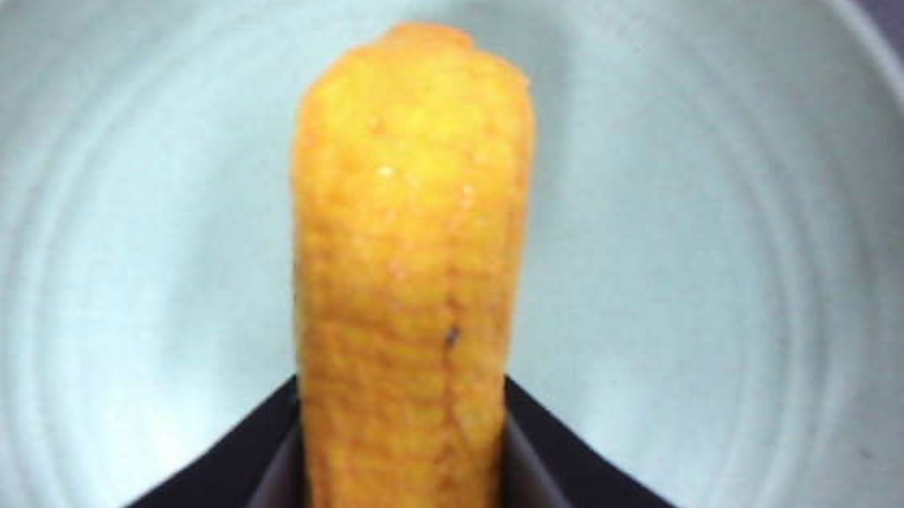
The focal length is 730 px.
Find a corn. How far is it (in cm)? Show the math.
Pixel: (411, 283)
Edge pixels: (296, 331), (508, 331)
Span in pixels = 508 - 296 = 212 px
Actual span ≈ 2.9 cm
Depth = focal length * actual span / span in pixels = 730 * 2.9 / 212 = 10.0 cm
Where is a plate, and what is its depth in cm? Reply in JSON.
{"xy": [65, 220], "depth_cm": 14.6}
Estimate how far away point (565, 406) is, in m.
0.152
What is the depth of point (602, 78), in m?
0.147
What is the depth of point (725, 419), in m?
0.152
